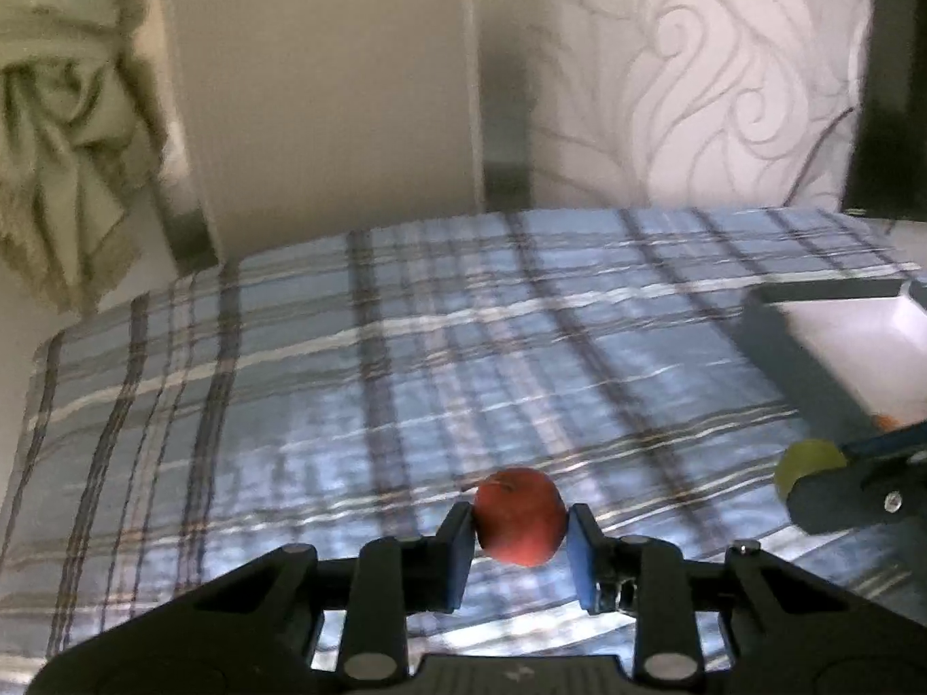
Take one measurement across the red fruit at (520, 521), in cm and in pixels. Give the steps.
Physical span ≈ 3.0 cm
Edges: (520, 467), (520, 564)
Span in pixels = 564 - 467 = 97 px
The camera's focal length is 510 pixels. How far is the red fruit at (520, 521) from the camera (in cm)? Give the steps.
Depth = focal length · physical span / span in pixels = 510 · 3.0 / 97 = 15.8 cm
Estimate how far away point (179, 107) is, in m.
0.339
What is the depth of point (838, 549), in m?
0.190
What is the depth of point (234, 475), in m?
0.233
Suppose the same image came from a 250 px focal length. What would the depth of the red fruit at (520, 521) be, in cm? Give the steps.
Depth = focal length · physical span / span in pixels = 250 · 3.0 / 97 = 7.7 cm
